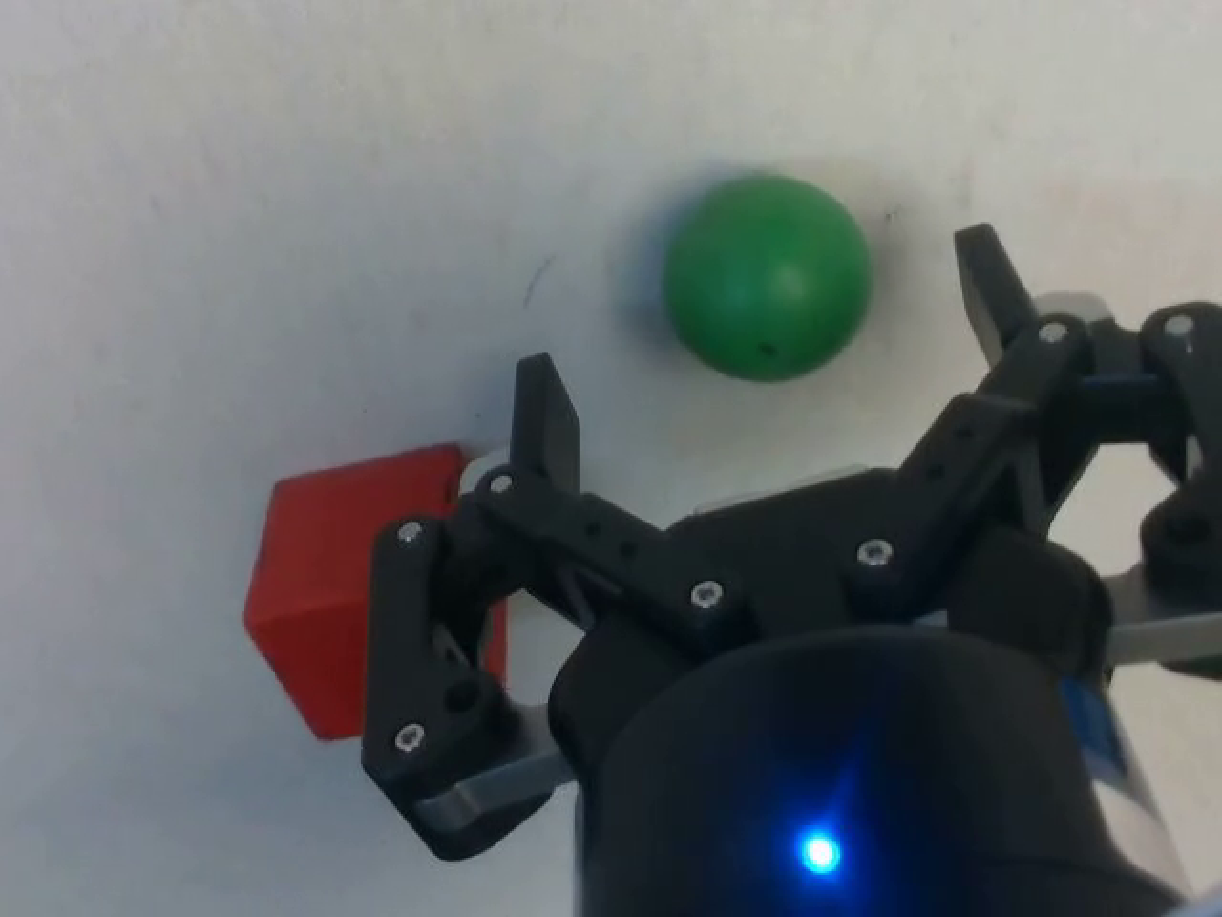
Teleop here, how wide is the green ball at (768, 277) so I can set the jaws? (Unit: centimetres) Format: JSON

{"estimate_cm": 4.2}

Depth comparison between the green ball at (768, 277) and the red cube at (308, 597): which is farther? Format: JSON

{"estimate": "red cube"}

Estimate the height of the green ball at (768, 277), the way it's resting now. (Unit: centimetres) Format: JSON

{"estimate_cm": 4.1}

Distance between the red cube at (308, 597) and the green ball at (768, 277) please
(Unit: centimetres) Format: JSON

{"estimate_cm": 12.6}

